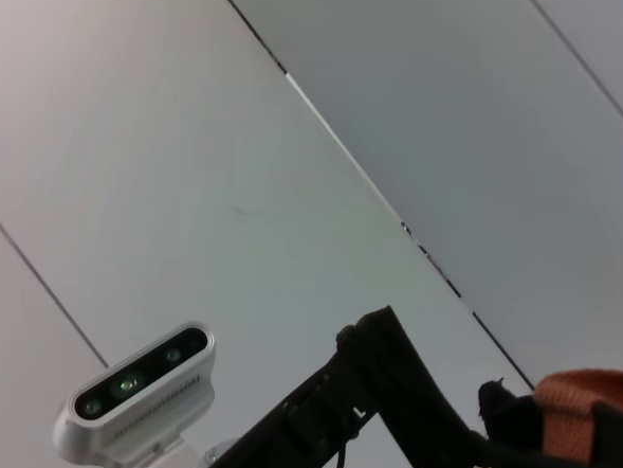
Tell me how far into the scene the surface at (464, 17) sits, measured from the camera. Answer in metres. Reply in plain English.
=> It's roughly 0.586 m from the lens.
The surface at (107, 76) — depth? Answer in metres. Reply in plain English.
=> Roughly 0.846 m from the viewpoint.
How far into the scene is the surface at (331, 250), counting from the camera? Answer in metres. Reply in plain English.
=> Looks like 0.867 m.
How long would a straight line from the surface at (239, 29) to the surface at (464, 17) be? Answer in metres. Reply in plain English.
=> It comes to 0.399 m.
